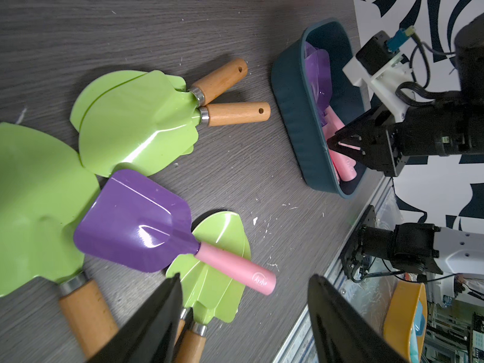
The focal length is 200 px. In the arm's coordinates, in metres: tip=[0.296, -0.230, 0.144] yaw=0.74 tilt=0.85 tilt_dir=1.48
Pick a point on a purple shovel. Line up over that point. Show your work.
Purple shovel: at (134, 230)
Spot straight below the gripper: (157, 240)
Error right in the picture ~ -0.020 m
Error up in the picture ~ 0.010 m
Picture right, in the arm's axes = (cos(yaw), sin(yaw)) = (cos(0.74), sin(0.74)) = (0.738, 0.674)
Picture up, in the arm's axes = (-sin(yaw), cos(yaw)) = (-0.674, 0.738)
Move = error right * picture right + error up * picture up = -0.020 * (0.738, 0.674) + 0.010 * (-0.674, 0.738) = (-0.022, -0.006) m
Goal = tip + move = (0.296, -0.230) + (-0.022, -0.006) = (0.274, -0.236) m
Distance to move = sqrt((-0.022)**2 + (-0.006)**2) = 0.023 m
Lined up before moving (within 0.02 m)? 0.023 >= 0.02, so no
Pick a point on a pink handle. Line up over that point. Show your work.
Pink handle: at (233, 265)
Spot straight below the gripper: (157, 240)
Error right in the picture ~ 0.072 m
Error up in the picture ~ -0.033 m
Picture right, in the arm's axes = (cos(yaw), sin(yaw)) = (cos(0.74), sin(0.74)) = (0.738, 0.674)
Picture up, in the arm's axes = (-sin(yaw), cos(yaw)) = (-0.674, 0.738)
Move = error right * picture right + error up * picture up = 0.072 * (0.738, 0.674) + (-0.033) * (-0.674, 0.738) = (0.075, 0.024) m
Goal = tip + move = (0.296, -0.230) + (0.075, 0.024) = (0.371, -0.206) m
Distance to move = sqrt(0.075**2 + 0.024**2) = 0.079 m
Lined up before moving (within 0.02 m)? 0.079 >= 0.02, so no
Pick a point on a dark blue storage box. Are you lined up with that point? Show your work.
Dark blue storage box: at (325, 34)
Spot straight below the gripper: (157, 240)
Error right in the picture ~ 0.226 m
Error up in the picture ~ 0.262 m
Picture right, in the arm's axes = (cos(yaw), sin(yaw)) = (cos(0.74), sin(0.74)) = (0.738, 0.674)
Picture up, in the arm's axes = (-sin(yaw), cos(yaw)) = (-0.674, 0.738)
Move = error right * picture right + error up * picture up = 0.226 * (0.738, 0.674) + 0.262 * (-0.674, 0.738) = (-0.010, 0.346) m
Goal = tip + move = (0.296, -0.230) + (-0.010, 0.346) = (0.286, 0.116) m
Distance to move = sqrt((-0.010)**2 + 0.346**2) = 0.346 m
Lined up (within 0.02 m)? 0.346 >= 0.02, so no
